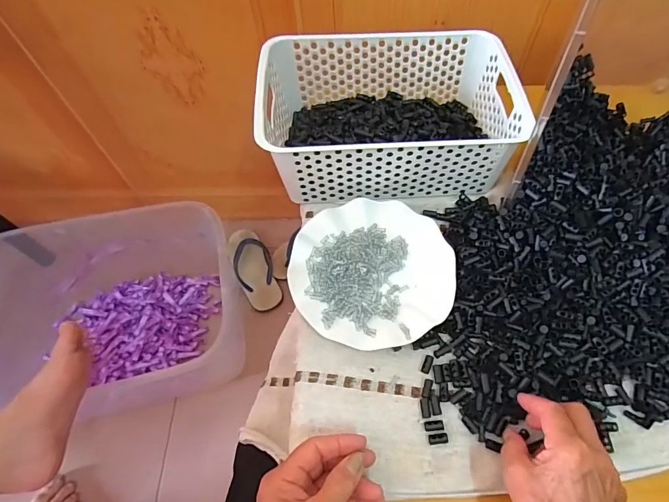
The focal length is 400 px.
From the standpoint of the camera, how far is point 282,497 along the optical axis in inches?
12.18

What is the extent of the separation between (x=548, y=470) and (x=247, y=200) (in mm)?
880

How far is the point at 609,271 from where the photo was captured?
0.401 meters

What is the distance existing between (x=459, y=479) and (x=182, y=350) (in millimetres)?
729

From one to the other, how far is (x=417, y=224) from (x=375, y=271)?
0.263 ft

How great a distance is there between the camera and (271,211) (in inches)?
40.99

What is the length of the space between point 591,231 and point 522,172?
3.87 inches

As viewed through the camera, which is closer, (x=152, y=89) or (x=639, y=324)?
(x=639, y=324)

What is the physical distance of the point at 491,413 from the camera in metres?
0.374

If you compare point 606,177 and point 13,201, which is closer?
point 606,177

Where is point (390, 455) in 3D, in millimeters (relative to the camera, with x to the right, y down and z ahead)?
(55, 194, 374)

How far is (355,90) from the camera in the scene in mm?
573

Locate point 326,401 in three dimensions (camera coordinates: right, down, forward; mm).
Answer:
(-6, 150, 401)

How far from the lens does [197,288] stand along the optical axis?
1.000m

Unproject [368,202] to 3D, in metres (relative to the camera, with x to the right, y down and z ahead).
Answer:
(0.045, -0.062, 0.500)

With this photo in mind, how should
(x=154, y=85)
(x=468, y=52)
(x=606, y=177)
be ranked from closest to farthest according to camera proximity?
(x=606, y=177), (x=468, y=52), (x=154, y=85)

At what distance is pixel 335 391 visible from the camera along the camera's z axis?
403 mm

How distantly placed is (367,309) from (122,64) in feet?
2.133

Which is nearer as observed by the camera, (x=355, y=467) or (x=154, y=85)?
(x=355, y=467)

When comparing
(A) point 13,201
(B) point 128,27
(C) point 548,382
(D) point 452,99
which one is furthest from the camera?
(A) point 13,201

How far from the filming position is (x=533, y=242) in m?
0.424

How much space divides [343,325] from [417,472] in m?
0.155

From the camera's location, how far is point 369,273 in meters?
0.457
